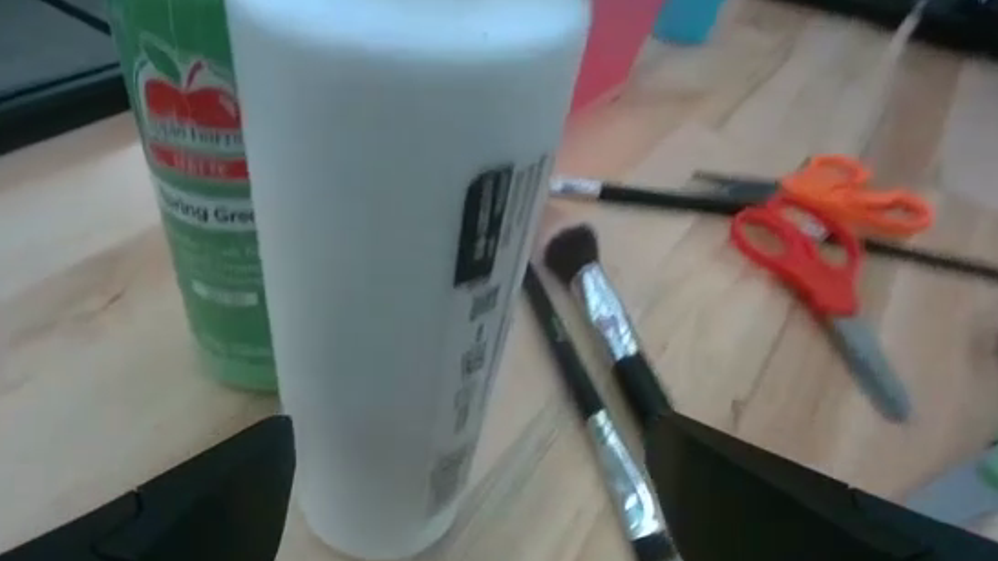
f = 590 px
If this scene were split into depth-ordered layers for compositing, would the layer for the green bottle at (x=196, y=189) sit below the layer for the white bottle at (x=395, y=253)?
yes
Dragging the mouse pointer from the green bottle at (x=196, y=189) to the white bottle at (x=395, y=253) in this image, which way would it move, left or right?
right
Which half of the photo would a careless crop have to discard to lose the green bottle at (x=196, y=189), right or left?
left
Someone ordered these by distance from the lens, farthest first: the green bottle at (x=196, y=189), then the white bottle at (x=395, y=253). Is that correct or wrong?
correct
